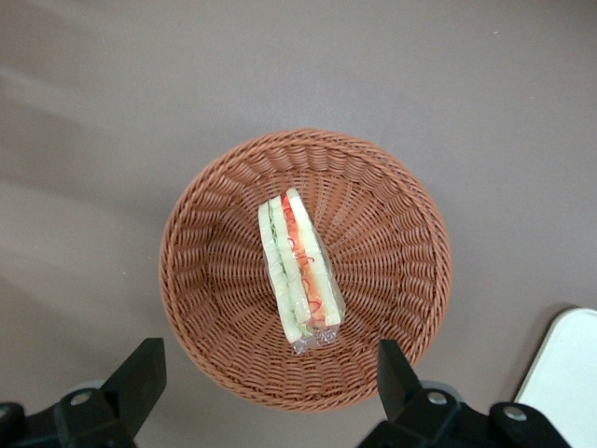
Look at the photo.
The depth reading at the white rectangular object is 43.4 centimeters.
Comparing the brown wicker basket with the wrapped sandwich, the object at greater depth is the brown wicker basket.
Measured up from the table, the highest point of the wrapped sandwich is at 13.1 centimeters.
